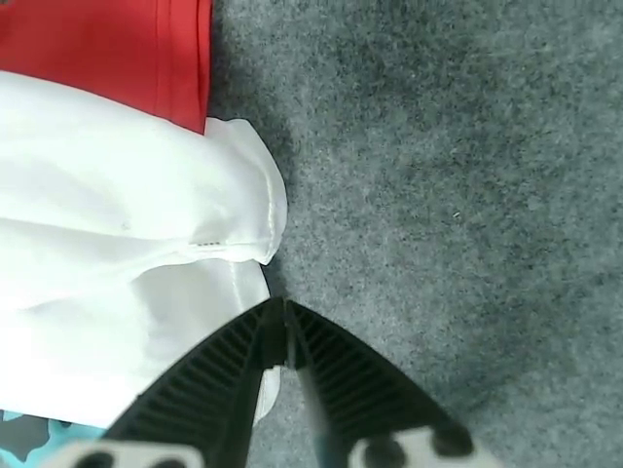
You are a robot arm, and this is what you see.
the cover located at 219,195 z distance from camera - 6.4 in
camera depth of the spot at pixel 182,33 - 7.4 in
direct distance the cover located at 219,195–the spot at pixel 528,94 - 6.1 in
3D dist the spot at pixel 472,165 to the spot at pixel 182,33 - 5.8 in
